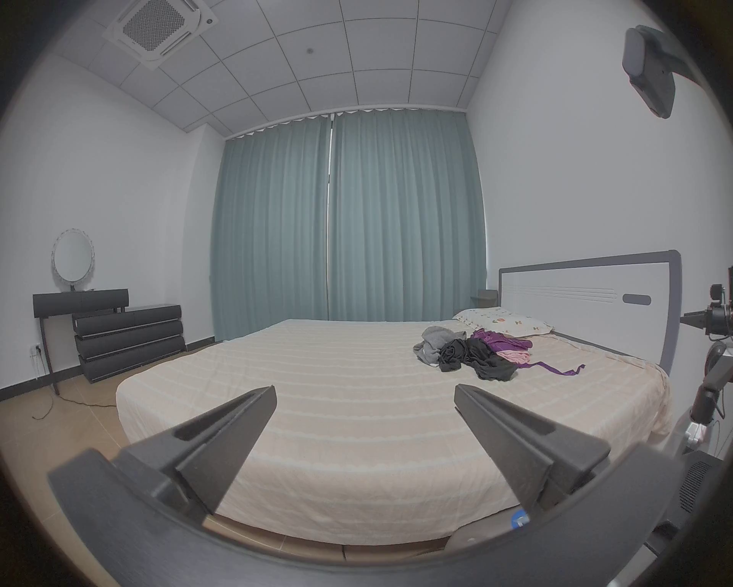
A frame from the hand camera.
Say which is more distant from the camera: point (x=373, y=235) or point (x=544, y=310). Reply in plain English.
Farther: point (x=373, y=235)
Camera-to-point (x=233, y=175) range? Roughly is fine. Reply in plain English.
Point (x=233, y=175) sits about 2.1 m away.
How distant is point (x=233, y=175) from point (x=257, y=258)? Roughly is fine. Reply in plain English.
Somewhere around 1.3 m.
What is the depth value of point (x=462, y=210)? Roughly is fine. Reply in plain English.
Point (x=462, y=210) sits about 1.9 m away.
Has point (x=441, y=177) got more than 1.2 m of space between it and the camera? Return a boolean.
true
